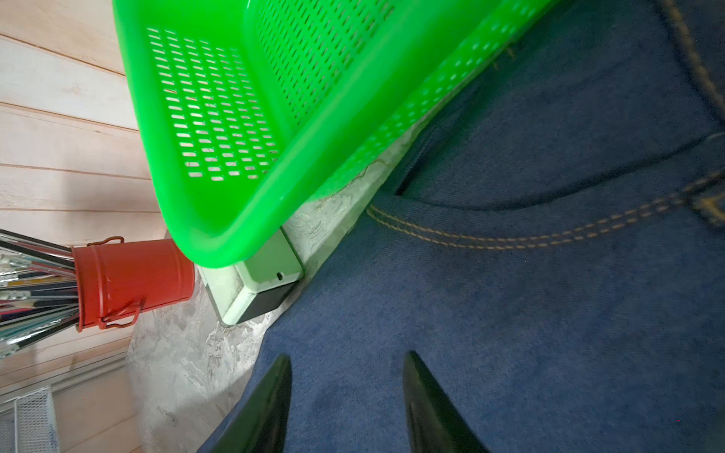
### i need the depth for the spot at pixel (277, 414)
About 7.4 cm from the camera.

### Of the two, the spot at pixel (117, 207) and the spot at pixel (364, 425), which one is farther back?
The spot at pixel (117, 207) is deeper.

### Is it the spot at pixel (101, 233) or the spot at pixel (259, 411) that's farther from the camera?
It would be the spot at pixel (101, 233).

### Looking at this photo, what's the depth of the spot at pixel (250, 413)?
Looks like 6.6 cm.

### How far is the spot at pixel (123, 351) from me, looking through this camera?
It's about 68.4 cm away.

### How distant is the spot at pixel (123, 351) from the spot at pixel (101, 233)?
Around 47.5 cm, point to point.

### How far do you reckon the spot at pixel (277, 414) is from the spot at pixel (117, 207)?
Approximately 45.3 cm.

